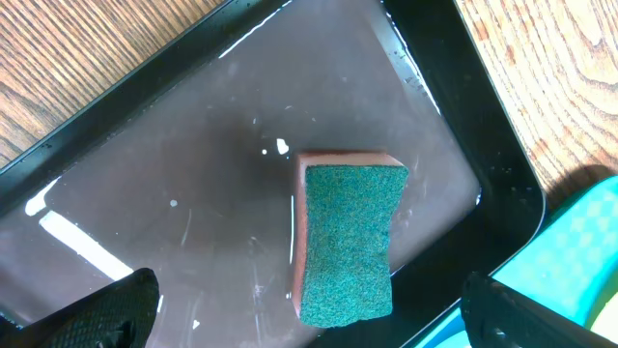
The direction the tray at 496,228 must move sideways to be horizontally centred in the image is left.
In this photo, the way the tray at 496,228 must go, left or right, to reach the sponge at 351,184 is left.
